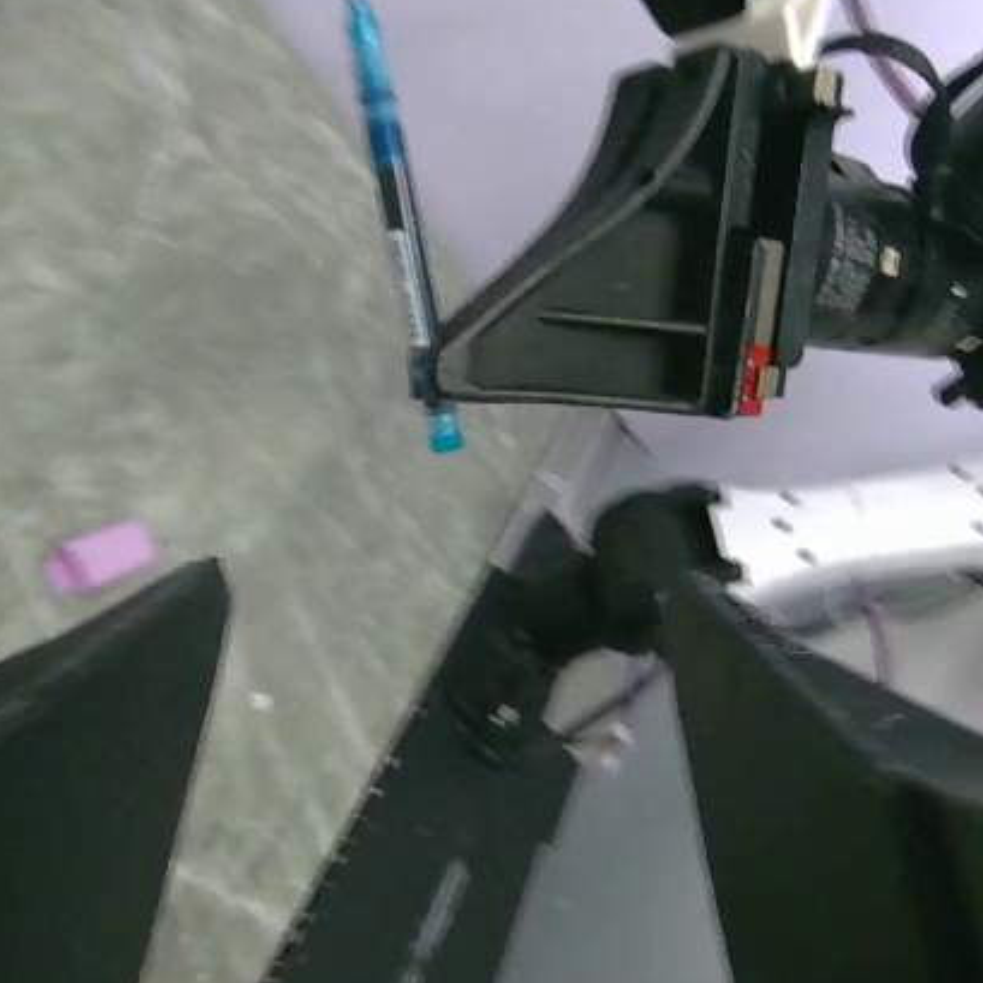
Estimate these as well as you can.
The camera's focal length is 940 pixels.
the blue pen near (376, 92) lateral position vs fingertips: Left 0.021 m.
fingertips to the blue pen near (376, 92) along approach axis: 0.131 m.
